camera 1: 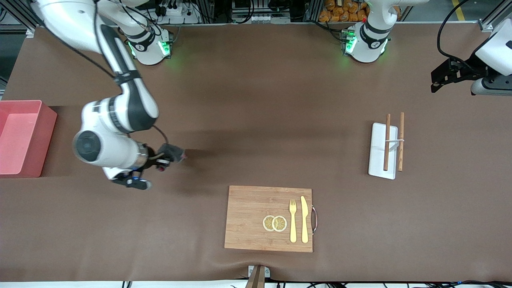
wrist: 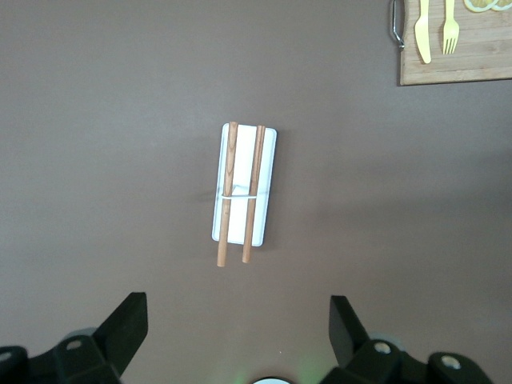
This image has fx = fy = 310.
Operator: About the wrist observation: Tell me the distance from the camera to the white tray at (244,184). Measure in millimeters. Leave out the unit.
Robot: 567
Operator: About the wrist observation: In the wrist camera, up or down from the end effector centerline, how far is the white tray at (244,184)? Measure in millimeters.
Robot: 47 up
